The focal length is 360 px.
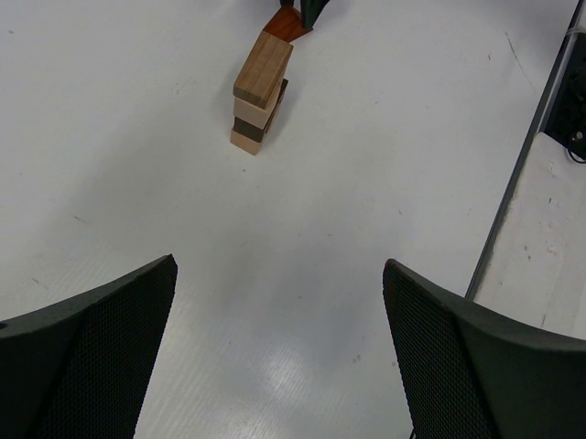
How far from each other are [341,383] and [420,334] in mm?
277

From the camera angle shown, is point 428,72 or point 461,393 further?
point 428,72

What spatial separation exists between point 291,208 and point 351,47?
0.224 m

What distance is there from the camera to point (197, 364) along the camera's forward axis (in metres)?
0.325

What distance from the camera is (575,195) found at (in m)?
0.459

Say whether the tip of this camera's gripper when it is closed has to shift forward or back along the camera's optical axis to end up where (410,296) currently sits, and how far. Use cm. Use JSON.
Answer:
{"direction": "back", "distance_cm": 3.8}

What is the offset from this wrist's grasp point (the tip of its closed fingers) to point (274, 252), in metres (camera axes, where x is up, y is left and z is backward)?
(-0.014, 0.012, -0.214)

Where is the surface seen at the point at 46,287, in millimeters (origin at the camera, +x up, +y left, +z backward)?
(-58, 217, -313)

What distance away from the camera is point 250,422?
1.063 ft

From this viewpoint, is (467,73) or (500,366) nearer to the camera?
(500,366)

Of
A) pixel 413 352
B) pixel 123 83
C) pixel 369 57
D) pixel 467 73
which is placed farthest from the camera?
pixel 467 73

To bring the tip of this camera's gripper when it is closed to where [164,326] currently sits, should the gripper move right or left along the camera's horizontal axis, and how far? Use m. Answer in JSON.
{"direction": "left", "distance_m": 0.043}

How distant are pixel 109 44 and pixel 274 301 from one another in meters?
0.320

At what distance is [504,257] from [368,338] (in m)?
0.194

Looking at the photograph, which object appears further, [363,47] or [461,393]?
[363,47]

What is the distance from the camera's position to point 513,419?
63 mm

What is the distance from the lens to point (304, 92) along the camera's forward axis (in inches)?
16.21

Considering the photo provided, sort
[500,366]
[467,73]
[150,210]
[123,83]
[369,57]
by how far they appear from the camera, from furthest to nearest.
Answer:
[467,73]
[369,57]
[123,83]
[150,210]
[500,366]

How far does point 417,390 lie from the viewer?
0.347ft

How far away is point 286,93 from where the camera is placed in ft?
1.333

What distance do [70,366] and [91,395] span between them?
13 millimetres

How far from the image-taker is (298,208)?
1.243 ft

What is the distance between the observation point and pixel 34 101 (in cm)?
34.6

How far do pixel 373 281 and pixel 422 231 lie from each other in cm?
8.4

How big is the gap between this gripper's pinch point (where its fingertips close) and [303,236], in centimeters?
22.5

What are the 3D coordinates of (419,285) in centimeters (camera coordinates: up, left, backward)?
(-2.0, -3.9, -10.9)

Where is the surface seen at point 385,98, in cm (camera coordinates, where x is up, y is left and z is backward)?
(15.0, -11.3, -43.4)
